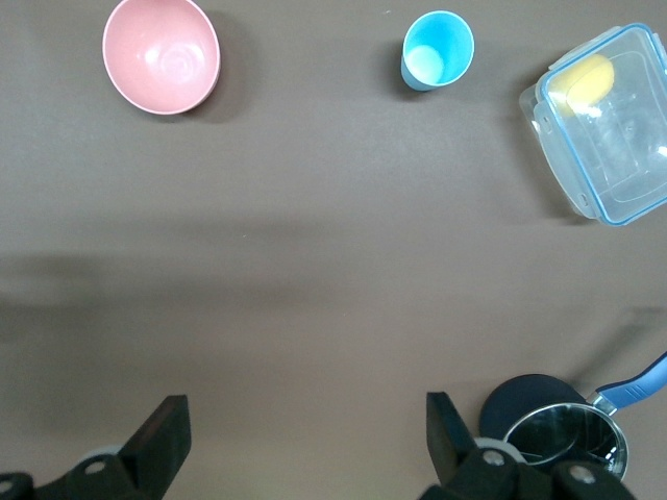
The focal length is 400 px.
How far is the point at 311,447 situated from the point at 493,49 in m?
0.616

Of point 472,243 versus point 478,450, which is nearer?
point 478,450

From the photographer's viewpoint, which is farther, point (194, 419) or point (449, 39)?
point (194, 419)

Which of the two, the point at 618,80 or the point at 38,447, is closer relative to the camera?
the point at 618,80

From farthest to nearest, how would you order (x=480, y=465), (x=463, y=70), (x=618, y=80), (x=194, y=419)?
1. (x=194, y=419)
2. (x=618, y=80)
3. (x=463, y=70)
4. (x=480, y=465)

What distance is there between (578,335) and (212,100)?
60.6 cm

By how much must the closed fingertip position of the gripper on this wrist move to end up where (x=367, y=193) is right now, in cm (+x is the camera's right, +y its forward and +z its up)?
(5.3, 37.7, 13.8)

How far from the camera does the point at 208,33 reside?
0.469 metres

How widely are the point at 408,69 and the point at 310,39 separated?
138 mm

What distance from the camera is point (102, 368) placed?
593mm

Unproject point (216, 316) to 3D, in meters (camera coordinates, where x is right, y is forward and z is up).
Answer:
(-0.171, 0.576, -0.092)

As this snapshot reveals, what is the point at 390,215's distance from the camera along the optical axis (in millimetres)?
546

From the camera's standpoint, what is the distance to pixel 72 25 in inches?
19.80

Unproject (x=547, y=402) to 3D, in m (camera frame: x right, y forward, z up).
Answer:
(0.274, 0.518, -0.196)

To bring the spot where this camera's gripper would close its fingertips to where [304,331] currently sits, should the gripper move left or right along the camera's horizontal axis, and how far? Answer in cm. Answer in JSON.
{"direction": "left", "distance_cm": 3.4}

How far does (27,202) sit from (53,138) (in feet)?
0.319

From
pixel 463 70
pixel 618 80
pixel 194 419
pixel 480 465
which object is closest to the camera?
pixel 480 465

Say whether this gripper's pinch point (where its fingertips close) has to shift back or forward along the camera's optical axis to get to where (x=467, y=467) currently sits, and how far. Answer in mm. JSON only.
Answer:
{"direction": "back", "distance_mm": 61}

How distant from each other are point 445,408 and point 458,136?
459 millimetres

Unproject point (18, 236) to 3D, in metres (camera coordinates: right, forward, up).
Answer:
(-0.441, 0.554, 0.020)

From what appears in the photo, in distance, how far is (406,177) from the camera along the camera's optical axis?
0.537 m

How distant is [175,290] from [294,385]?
0.726 feet

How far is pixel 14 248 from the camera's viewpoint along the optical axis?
55.7 cm

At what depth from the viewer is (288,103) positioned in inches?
20.44

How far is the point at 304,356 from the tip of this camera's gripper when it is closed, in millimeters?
435

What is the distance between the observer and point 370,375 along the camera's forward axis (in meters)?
0.593

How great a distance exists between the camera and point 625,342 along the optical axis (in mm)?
581
